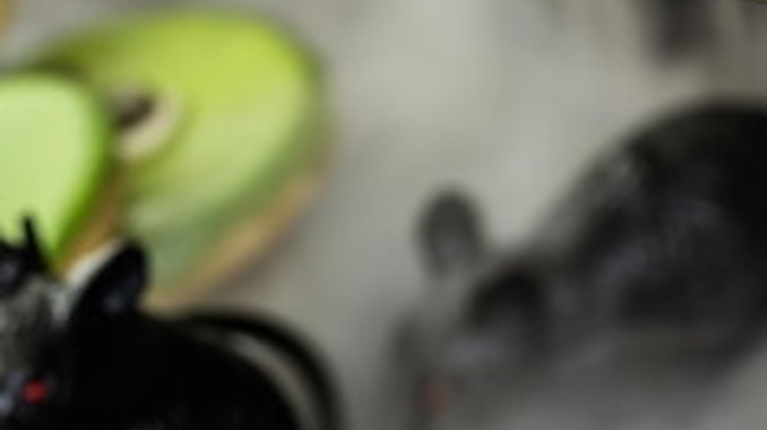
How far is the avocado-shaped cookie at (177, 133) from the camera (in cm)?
100.2
